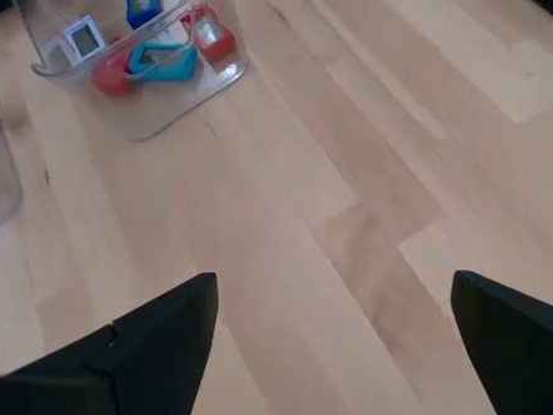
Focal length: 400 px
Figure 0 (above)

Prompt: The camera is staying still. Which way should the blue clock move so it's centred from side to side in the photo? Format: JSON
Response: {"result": "right"}

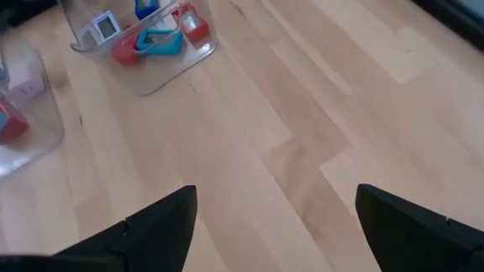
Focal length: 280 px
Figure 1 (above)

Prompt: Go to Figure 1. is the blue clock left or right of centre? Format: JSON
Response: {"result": "left"}

